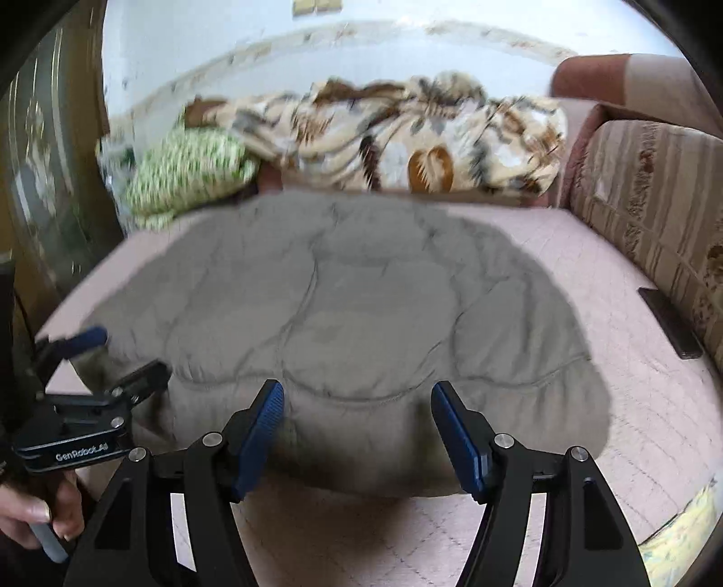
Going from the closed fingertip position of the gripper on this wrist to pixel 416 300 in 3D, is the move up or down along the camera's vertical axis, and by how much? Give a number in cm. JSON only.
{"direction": "up", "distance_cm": 4.3}

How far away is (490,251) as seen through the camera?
0.233m

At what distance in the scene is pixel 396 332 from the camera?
0.156 m

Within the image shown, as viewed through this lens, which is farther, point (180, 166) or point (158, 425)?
point (180, 166)

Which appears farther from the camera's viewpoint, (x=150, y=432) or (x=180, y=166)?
(x=180, y=166)

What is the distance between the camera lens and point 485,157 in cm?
51.4

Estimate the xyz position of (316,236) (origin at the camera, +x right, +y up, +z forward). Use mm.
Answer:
(-35, 63, 228)

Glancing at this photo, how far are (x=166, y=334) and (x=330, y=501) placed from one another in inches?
6.56

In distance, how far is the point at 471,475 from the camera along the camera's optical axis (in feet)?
0.215

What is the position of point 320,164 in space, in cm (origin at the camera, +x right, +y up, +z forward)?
(-8.6, 34.2, 58.2)

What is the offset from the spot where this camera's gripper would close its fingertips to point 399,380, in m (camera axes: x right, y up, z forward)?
(0.021, 0.000, 0.011)

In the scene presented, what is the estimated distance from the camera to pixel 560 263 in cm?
35.6

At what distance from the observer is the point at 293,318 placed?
0.541 feet

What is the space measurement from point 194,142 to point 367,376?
78.6cm

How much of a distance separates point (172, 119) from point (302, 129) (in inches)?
29.12

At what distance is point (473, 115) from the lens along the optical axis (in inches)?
21.30

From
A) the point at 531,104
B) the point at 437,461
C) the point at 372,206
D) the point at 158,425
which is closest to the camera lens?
the point at 437,461

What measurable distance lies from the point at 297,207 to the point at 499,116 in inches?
25.97

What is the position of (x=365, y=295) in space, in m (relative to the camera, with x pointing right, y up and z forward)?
(0.005, 0.010, 0.172)

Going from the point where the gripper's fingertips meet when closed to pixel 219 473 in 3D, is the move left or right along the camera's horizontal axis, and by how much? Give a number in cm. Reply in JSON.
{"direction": "left", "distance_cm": 4.0}

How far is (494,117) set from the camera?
1.751 feet

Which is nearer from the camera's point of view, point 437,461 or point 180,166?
point 437,461

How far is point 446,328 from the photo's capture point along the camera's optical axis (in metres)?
0.160

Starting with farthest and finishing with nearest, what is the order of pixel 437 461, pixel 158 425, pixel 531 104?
pixel 531 104
pixel 158 425
pixel 437 461

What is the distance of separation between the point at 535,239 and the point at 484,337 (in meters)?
0.400

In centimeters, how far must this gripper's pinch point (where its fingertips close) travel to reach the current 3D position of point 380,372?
1.8

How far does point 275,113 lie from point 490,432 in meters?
0.833
